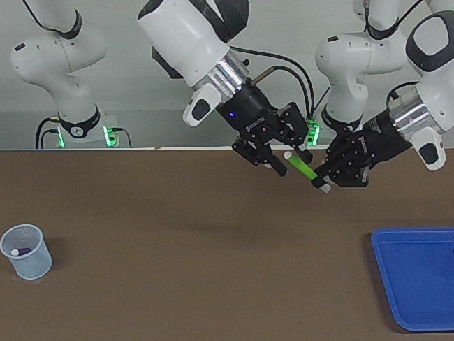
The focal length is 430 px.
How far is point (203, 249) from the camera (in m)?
1.044
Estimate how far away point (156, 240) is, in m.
1.054
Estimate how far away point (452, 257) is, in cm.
103.6
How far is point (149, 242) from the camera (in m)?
1.052
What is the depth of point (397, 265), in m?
1.020
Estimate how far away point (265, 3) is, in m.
1.543
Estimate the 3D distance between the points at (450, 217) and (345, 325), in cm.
44.1
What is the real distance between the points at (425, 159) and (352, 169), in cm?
11.3
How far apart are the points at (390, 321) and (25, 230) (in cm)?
84.0
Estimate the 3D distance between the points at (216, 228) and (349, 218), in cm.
34.5
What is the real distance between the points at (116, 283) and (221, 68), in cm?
55.3
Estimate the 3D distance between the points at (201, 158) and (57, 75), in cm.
43.6
